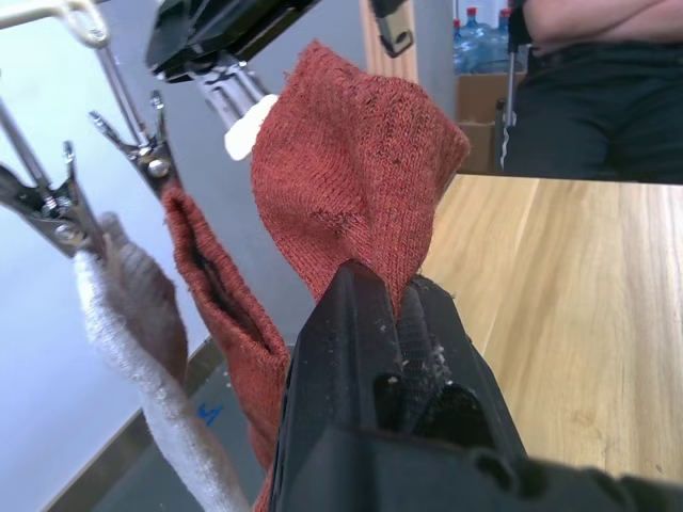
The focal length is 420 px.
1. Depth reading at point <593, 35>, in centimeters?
86.2
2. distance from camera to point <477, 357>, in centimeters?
6.9
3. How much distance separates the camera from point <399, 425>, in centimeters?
6.1
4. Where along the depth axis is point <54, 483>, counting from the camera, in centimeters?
79.2
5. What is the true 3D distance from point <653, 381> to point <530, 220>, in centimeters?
19.6
